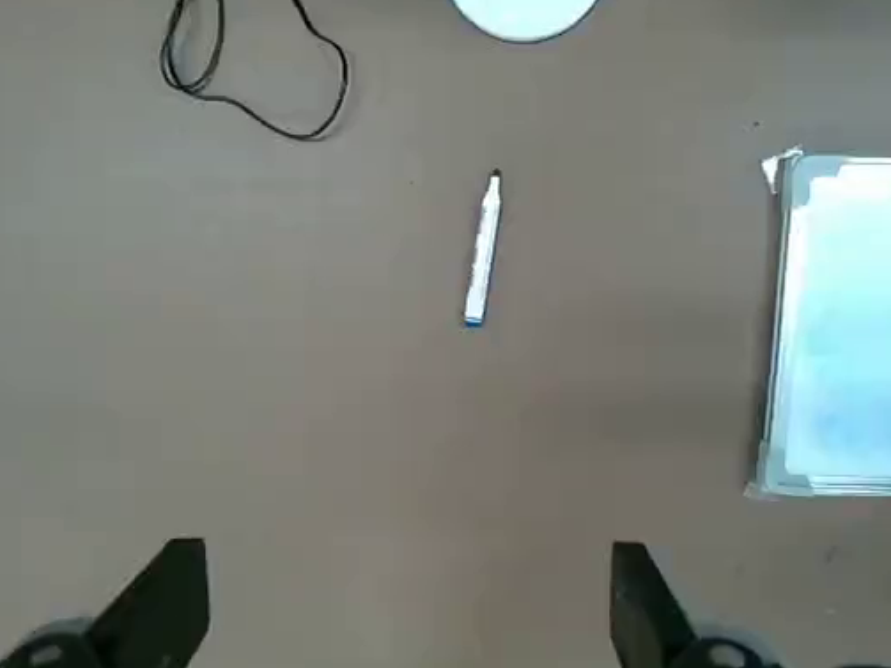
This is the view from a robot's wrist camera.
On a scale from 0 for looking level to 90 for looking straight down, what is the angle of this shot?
Approx. 82°
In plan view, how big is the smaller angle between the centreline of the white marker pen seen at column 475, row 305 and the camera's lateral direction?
Approx. 81°
